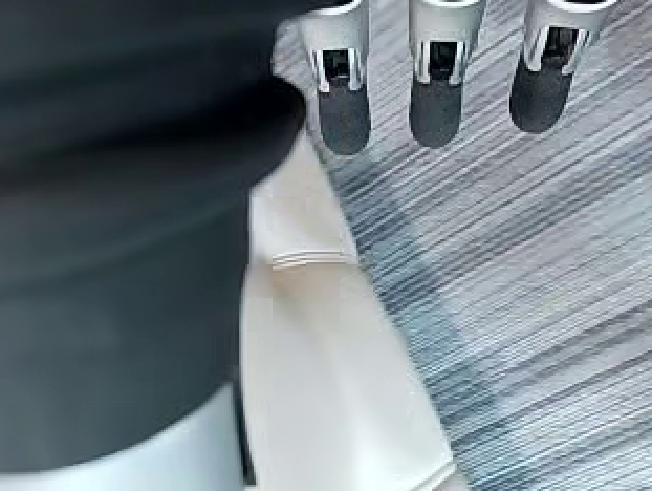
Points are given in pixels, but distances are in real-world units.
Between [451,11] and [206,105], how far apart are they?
99mm

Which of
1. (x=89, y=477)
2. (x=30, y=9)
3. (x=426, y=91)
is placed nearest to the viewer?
(x=30, y=9)

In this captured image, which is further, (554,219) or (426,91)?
(554,219)

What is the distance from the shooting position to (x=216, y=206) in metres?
0.064

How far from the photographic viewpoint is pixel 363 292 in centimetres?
53.4

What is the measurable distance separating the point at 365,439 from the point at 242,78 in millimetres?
406

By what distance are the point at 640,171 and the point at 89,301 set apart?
51.4 centimetres

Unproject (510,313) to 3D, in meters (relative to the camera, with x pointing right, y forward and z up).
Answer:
(0.163, 0.551, -0.060)

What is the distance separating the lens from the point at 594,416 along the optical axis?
1.716ft

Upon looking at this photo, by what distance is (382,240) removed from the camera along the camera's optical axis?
609mm

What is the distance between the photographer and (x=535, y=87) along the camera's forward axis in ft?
0.514

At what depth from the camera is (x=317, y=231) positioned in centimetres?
53.5

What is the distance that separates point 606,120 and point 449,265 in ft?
0.611

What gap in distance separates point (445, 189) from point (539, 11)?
448 millimetres

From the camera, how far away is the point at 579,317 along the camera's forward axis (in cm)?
52.3

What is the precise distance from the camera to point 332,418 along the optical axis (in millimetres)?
423

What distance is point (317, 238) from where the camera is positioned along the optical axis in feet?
1.741

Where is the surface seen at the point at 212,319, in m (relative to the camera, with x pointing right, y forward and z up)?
(-0.012, 0.071, -0.008)

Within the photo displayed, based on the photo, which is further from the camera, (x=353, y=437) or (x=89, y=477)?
(x=353, y=437)

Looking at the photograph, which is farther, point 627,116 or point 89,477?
point 627,116

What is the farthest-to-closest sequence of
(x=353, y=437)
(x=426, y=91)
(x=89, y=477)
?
(x=353, y=437) → (x=426, y=91) → (x=89, y=477)

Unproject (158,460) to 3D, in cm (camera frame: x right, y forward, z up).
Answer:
(-1.8, 7.3, -2.3)

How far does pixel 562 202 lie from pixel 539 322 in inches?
4.13
